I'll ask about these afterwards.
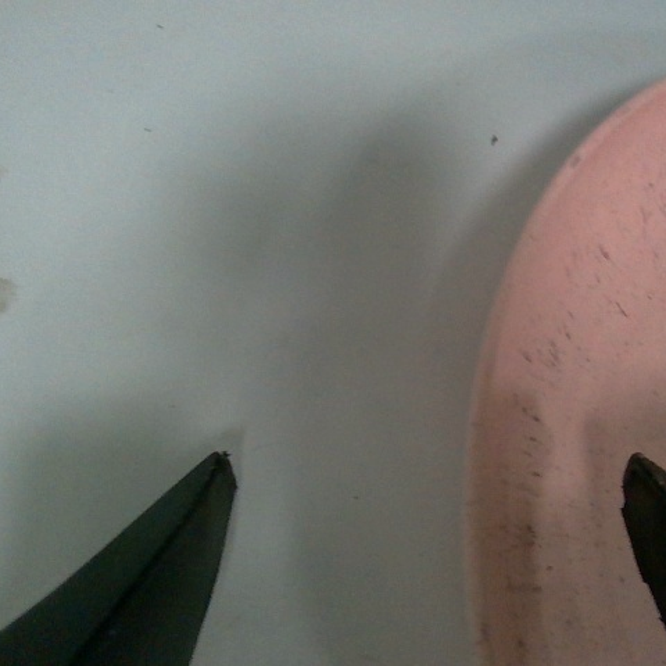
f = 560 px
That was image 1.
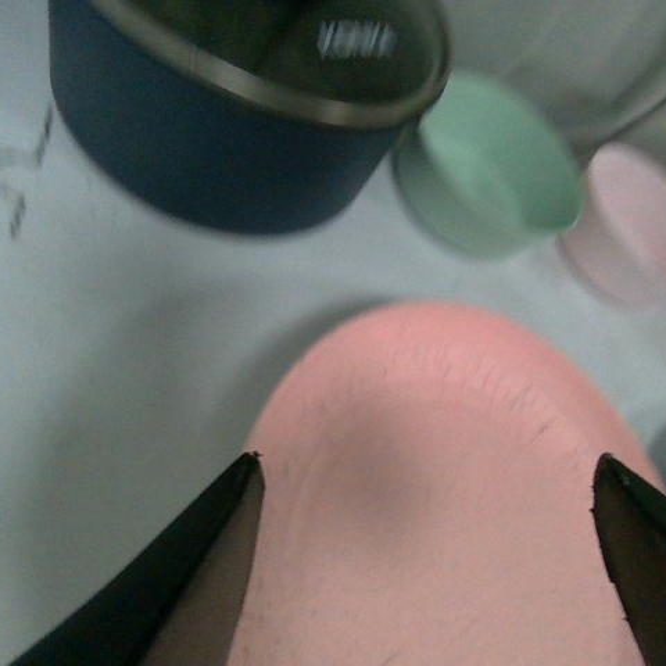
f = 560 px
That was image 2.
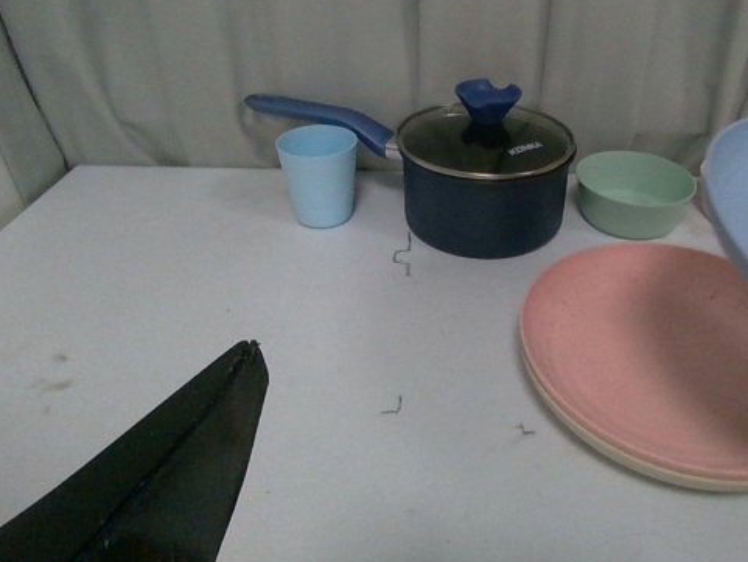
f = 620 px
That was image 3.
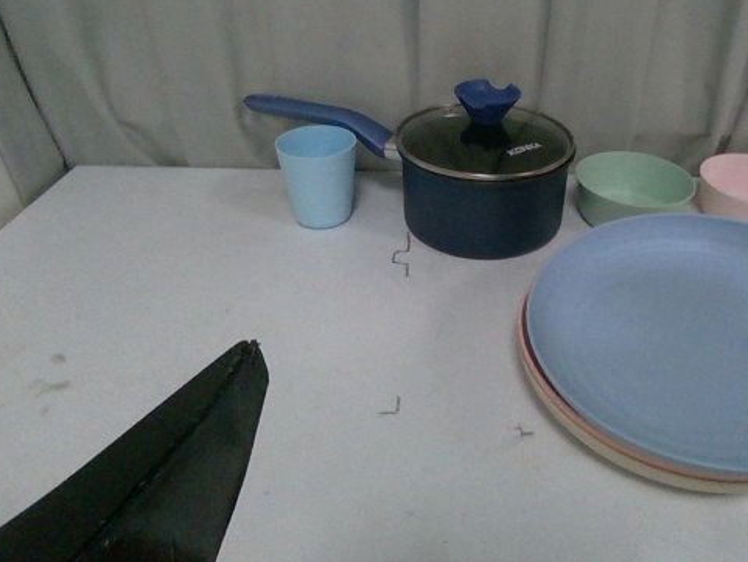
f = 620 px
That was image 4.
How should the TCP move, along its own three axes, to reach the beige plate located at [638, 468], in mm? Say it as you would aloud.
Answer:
One hundred two millimetres to the right / two hundred thirty-eight millimetres down / one hundred sixty-one millimetres forward.
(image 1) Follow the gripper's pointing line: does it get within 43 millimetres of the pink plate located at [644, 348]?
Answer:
No.
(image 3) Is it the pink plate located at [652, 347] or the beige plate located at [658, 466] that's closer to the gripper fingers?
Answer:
The beige plate.
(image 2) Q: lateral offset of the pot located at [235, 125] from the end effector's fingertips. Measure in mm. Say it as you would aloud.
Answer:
Fifty-four millimetres to the left.
